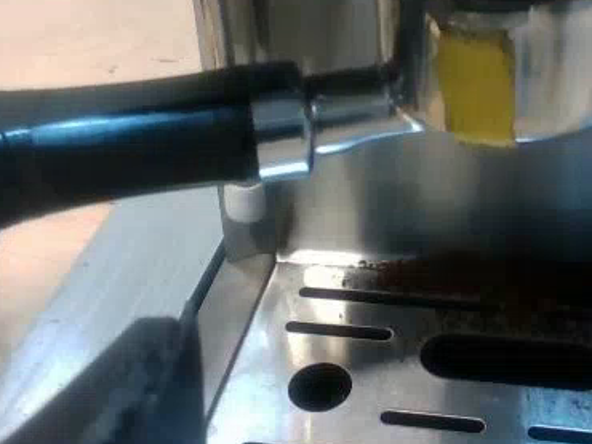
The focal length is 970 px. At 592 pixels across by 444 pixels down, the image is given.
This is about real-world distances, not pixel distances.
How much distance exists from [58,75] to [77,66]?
0.014 meters

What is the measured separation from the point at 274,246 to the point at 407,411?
8.8cm

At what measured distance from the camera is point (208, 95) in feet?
0.690

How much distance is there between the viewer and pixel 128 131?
0.206m

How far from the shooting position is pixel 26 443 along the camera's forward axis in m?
0.083

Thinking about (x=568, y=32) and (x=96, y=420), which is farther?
(x=568, y=32)

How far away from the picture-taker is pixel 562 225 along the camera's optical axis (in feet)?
1.017

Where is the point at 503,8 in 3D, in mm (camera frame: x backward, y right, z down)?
(-187, 40, -42)

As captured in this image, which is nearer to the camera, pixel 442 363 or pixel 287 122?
pixel 287 122

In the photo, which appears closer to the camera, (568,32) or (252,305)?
(568,32)

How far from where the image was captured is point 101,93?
0.212 metres

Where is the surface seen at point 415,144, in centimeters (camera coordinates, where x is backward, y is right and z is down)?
(-30.7, 3.8, -2.5)

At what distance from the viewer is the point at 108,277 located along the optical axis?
0.359 metres

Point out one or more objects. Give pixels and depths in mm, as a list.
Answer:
- drip tray [394, 430]: 276 mm
- holder [522, 71]: 194 mm

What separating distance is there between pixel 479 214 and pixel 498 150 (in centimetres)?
2.5

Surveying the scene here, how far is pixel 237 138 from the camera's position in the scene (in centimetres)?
21.0

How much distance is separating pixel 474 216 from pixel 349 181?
0.140 feet

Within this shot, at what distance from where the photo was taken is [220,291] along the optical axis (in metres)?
0.341
